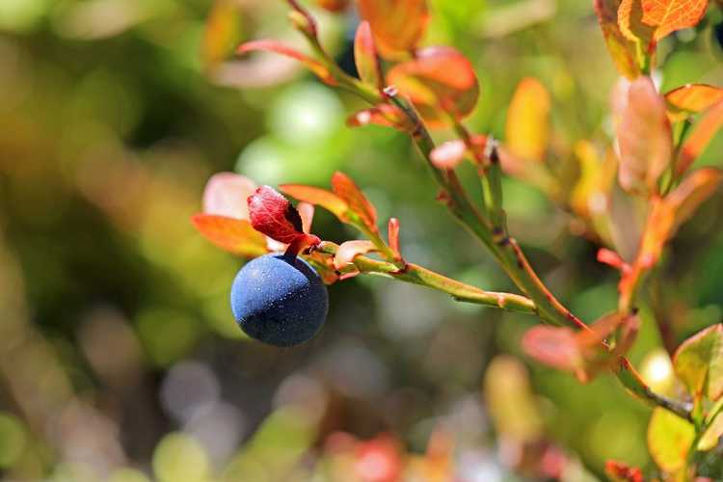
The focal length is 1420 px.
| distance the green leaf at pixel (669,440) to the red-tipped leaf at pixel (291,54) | 4.7 cm |
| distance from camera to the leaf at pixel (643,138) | 11.6 cm |
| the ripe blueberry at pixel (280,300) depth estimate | 11.6 cm |
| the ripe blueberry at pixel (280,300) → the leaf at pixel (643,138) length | 3.2 cm |
